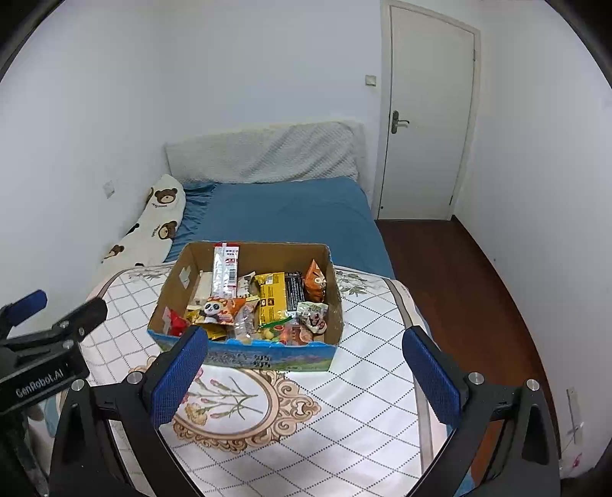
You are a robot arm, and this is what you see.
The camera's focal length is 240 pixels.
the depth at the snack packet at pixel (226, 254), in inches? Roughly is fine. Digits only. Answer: 20
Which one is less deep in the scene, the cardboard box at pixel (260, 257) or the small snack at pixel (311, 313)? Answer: small snack
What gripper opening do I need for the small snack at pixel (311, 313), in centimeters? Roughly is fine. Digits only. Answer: 6
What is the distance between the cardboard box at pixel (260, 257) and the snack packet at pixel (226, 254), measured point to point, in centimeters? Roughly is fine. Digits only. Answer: 9
